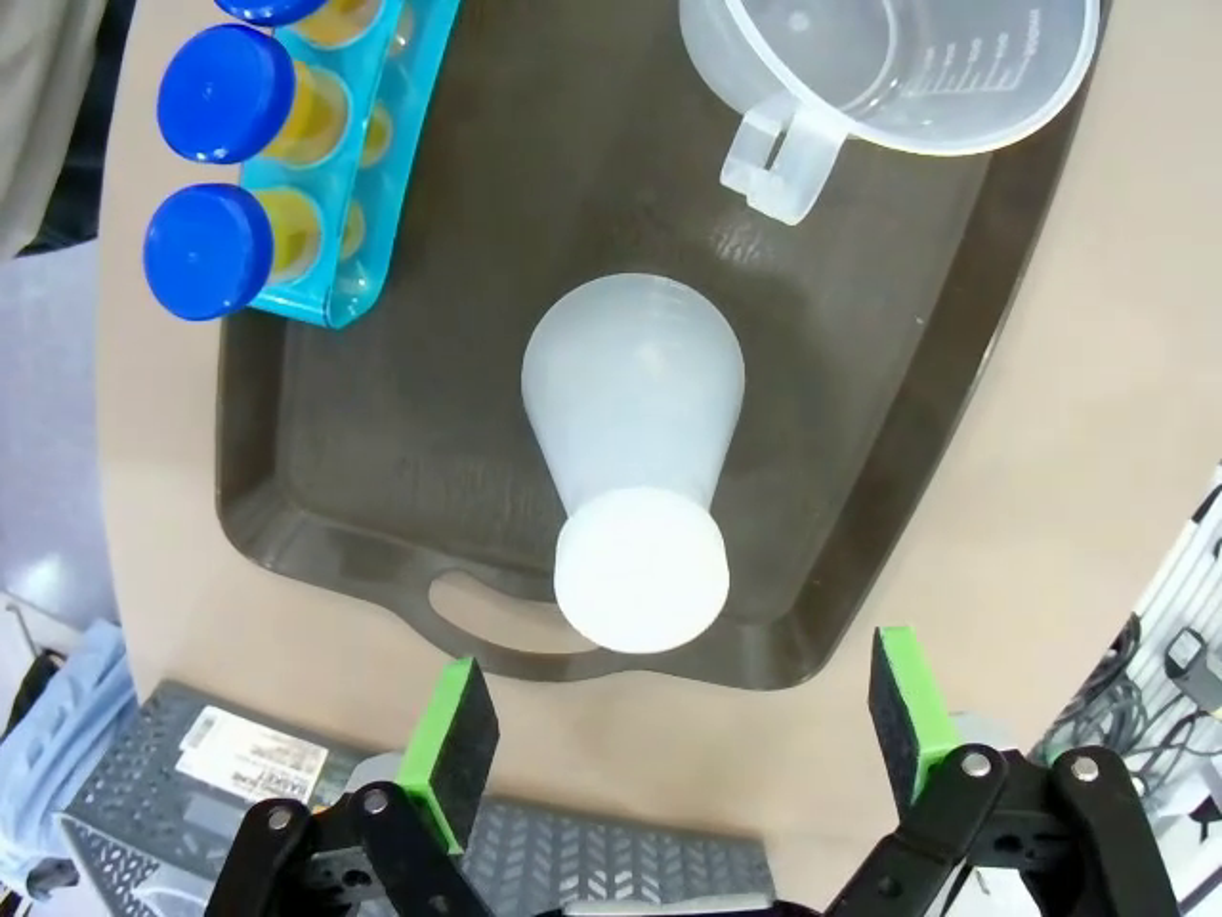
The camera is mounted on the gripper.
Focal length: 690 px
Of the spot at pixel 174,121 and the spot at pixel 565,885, the spot at pixel 174,121 is higher.
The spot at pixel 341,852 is 211 millimetres above the table.
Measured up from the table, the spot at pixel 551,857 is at 43 millimetres.
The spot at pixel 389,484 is 0 millimetres above the table.
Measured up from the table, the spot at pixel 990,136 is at 118 millimetres.
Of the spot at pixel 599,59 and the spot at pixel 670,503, the spot at pixel 599,59 is lower.
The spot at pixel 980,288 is 18 millimetres above the table.
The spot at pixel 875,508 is 17 millimetres above the table.
